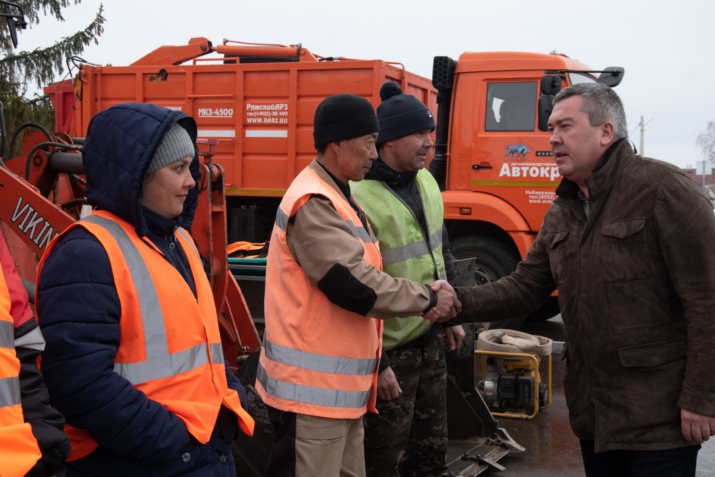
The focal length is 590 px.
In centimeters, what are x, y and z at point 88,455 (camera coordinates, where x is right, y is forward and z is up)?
(-69, 152, -56)

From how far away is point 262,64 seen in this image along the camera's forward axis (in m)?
7.07

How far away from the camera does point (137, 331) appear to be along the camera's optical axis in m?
1.48

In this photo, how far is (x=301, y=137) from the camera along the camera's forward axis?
706 cm

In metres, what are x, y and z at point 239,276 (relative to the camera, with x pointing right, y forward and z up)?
(-0.92, 4.60, -0.30)

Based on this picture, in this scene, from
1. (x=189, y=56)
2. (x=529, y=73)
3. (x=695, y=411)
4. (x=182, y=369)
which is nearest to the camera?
(x=182, y=369)

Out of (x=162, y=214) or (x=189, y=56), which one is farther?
(x=189, y=56)

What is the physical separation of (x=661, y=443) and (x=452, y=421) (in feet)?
6.32

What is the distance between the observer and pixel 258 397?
9.15 feet

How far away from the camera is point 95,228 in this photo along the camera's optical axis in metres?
1.50

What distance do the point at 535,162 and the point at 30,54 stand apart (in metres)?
8.07

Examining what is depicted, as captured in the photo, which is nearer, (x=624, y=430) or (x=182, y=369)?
(x=182, y=369)

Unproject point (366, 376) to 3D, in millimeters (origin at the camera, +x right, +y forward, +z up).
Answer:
(31, 2109, -490)

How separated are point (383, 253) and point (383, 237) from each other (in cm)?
7

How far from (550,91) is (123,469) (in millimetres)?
5325

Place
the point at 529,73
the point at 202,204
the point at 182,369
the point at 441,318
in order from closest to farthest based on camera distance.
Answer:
the point at 182,369
the point at 441,318
the point at 202,204
the point at 529,73

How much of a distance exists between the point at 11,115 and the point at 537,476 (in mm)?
7797

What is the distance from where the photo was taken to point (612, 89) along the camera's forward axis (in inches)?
88.7

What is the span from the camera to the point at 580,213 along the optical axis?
87.9 inches

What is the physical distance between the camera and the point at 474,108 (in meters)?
6.30

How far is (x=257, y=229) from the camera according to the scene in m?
7.45

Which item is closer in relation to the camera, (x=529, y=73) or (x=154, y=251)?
(x=154, y=251)

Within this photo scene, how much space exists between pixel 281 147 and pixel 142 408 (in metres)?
5.95
